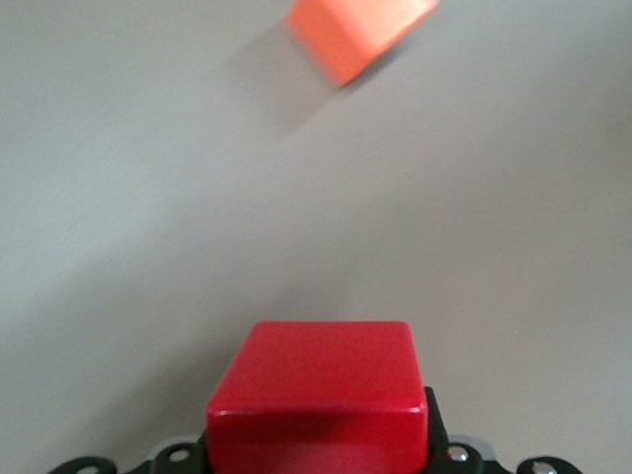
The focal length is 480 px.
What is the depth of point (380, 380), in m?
0.115
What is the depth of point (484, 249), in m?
0.320
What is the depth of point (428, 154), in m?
0.306
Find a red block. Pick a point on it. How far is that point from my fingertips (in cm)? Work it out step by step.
Where the fingertips would meet: at (330, 411), depth ≈ 16.4 cm
Red block: at (316, 409), depth ≈ 10.6 cm
Ahead = object depth − fingertip depth = 10.6 − 16.4 = -5.8 cm
Right of the fingertips ≈ 0.1 cm
Down from the fingertips ≈ -2.2 cm
Distance = √(ahead² + right² + down²) = √((-5.8)² + 0.1² + (-2.2)²) = 6.2 cm
